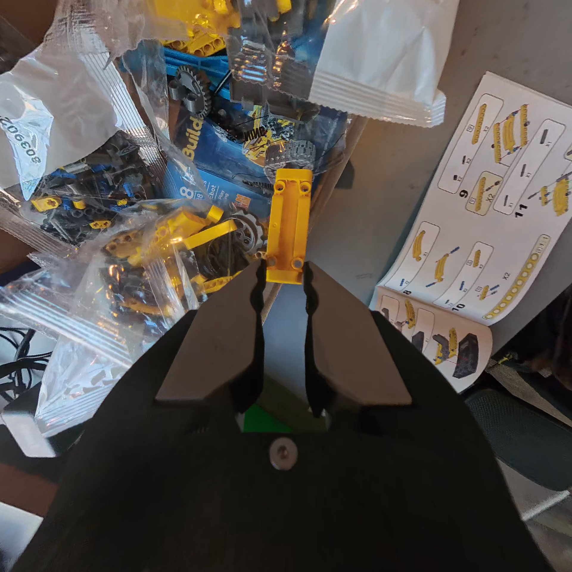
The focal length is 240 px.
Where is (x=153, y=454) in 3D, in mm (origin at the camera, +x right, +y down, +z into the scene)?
(-28, 35, 50)

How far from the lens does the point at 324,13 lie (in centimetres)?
8.9

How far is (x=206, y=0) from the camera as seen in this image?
0.14 m

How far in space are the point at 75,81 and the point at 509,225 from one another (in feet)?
1.07

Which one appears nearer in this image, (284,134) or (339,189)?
(284,134)

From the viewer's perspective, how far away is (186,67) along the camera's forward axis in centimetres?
15.6

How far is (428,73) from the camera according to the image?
0.321 feet

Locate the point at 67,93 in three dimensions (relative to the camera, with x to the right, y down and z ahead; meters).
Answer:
(-0.118, -0.104, 0.129)

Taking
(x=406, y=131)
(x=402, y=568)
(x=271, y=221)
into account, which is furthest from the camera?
(x=406, y=131)

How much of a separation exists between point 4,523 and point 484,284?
2.067 feet

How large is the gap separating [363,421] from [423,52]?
0.13 metres

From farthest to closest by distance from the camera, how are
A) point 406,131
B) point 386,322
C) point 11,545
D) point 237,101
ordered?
point 11,545
point 406,131
point 237,101
point 386,322

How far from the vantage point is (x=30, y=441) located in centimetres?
26.4

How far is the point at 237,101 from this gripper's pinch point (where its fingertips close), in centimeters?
12.4

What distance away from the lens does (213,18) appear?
14.5 centimetres

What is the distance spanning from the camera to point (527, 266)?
0.22 m

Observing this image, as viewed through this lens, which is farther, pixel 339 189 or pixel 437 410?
pixel 339 189

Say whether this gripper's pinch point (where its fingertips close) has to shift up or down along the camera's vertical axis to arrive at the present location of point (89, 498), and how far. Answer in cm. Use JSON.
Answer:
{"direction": "down", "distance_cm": 5.6}

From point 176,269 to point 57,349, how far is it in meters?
0.08

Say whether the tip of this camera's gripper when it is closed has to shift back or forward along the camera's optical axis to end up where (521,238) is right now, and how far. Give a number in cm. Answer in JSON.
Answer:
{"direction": "forward", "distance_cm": 6.1}

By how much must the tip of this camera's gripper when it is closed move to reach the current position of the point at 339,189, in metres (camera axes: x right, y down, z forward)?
(0.048, -0.071, 0.062)

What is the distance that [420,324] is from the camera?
23.3cm

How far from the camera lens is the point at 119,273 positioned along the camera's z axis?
0.16 meters

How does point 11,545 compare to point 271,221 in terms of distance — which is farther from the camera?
point 11,545

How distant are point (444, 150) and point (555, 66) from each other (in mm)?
85

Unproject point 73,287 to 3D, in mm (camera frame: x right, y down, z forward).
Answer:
(-174, 1, 196)

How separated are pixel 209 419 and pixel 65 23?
0.19 meters
